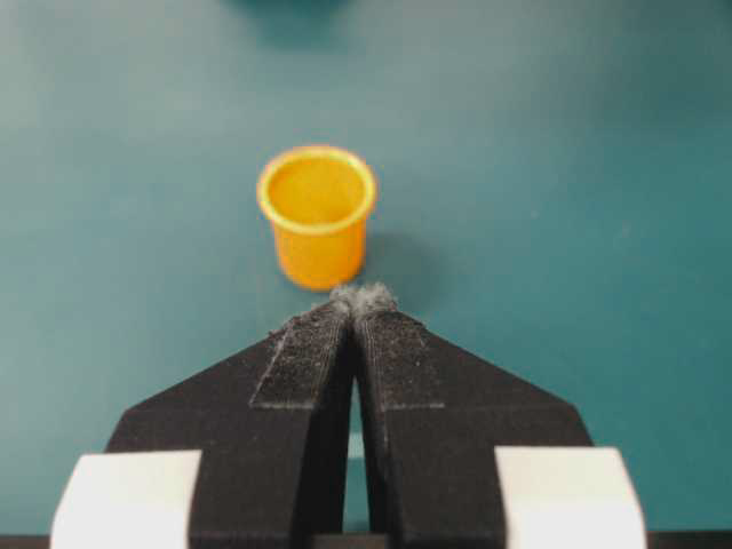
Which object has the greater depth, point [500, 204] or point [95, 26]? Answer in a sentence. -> The farther one is point [95, 26].
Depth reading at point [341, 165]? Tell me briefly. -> Depth: 400 millimetres.
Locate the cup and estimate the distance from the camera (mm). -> [318, 211], 429 millimetres
